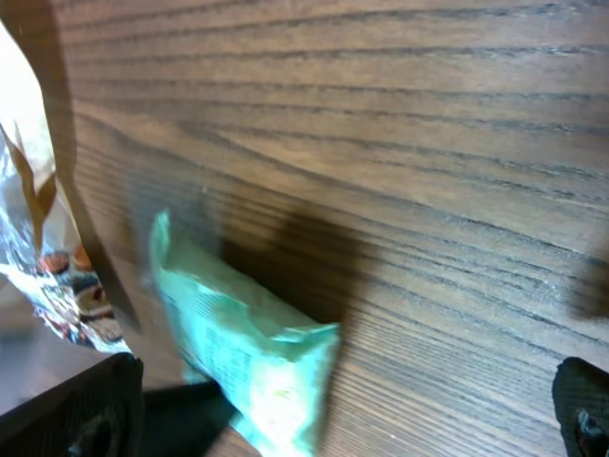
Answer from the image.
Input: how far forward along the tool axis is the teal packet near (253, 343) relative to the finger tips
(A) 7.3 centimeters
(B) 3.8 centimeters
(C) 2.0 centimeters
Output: B
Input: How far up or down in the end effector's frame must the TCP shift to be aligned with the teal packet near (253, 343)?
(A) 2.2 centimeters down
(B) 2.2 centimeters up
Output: A
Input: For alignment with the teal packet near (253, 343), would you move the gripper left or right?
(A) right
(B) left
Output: B
